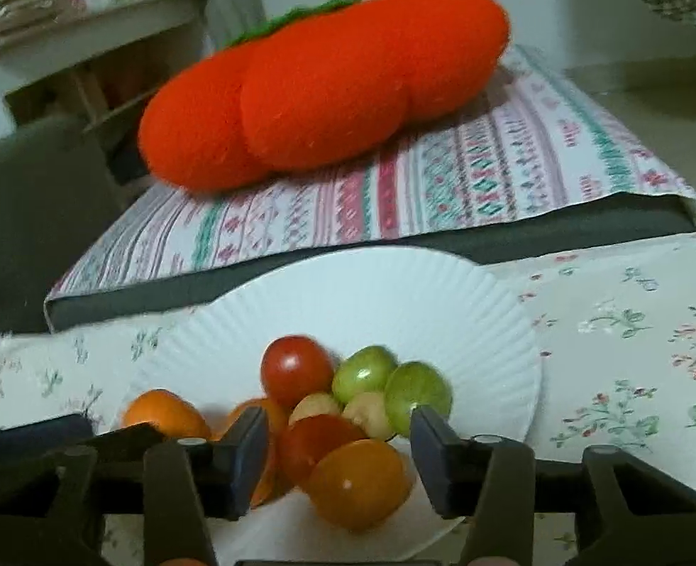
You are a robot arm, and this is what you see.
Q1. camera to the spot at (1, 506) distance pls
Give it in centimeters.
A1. 6 centimeters

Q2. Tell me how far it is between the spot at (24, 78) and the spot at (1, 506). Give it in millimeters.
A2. 1225 millimeters

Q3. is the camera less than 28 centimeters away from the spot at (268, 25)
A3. Nope

